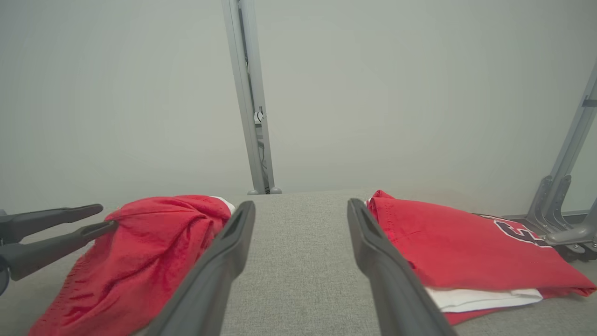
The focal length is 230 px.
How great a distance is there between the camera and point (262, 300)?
0.225 m

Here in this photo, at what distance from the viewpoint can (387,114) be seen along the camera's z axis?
2.113ft

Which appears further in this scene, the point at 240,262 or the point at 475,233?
the point at 475,233

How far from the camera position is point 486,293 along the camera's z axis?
21.0 cm

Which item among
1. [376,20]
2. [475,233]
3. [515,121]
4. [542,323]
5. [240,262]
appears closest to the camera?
[240,262]

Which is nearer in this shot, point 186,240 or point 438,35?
point 186,240

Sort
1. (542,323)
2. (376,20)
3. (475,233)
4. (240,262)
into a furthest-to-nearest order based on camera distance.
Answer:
(376,20) → (475,233) → (542,323) → (240,262)

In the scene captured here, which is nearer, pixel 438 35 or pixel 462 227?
pixel 462 227

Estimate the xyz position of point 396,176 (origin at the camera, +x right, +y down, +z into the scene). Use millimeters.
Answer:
(307, -29, 723)

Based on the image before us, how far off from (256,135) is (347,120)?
265 millimetres

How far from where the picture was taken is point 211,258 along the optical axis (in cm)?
7.5

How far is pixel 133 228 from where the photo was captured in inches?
8.36

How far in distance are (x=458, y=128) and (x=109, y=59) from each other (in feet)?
3.173

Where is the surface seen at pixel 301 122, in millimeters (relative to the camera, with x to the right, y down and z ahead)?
(7, -179, 656)

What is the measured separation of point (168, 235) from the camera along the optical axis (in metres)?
0.216

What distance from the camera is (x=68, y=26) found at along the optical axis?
54.1 cm

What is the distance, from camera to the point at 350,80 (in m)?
0.610

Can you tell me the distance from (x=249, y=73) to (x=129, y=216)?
20.32 inches

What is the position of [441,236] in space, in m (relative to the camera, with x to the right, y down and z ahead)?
(0.163, 0.058, 0.260)

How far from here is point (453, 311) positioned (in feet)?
0.641

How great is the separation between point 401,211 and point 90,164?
0.872m

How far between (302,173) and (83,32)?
0.672 m

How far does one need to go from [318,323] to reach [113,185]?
807 millimetres
